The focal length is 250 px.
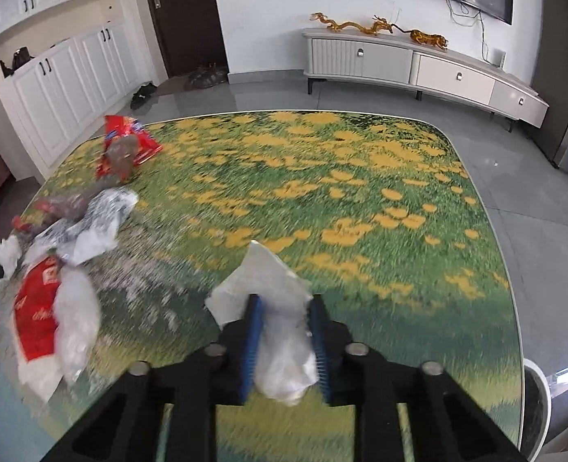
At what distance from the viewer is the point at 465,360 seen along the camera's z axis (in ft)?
0.318

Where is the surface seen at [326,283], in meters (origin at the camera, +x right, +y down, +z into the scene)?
(0.024, 0.030, 0.139)

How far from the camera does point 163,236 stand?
0.567 ft

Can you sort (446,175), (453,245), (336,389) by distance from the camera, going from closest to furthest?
(336,389), (453,245), (446,175)

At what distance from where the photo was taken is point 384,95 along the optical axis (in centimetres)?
134.7

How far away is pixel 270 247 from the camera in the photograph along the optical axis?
0.158 m

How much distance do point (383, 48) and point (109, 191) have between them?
149.0 cm

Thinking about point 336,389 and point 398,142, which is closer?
point 336,389

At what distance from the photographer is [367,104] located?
1263 mm

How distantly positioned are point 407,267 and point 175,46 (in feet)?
9.233

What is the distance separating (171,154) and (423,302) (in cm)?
26.6

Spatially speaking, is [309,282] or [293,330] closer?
[293,330]

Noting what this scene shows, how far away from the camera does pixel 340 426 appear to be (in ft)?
0.293

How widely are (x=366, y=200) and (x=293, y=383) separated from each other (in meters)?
0.132

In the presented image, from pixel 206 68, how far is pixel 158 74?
759mm

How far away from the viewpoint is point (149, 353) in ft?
0.388

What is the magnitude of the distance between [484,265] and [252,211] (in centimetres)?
17.1

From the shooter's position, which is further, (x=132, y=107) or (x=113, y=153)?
(x=132, y=107)

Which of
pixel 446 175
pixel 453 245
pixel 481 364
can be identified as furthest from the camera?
pixel 446 175

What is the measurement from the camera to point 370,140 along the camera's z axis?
22.6 centimetres

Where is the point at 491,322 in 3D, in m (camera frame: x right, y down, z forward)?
(0.126, 0.054, 0.106)

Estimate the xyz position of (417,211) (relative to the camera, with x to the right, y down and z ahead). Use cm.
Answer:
(9.7, -1.5, 16.5)

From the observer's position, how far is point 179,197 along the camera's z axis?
19.9 centimetres
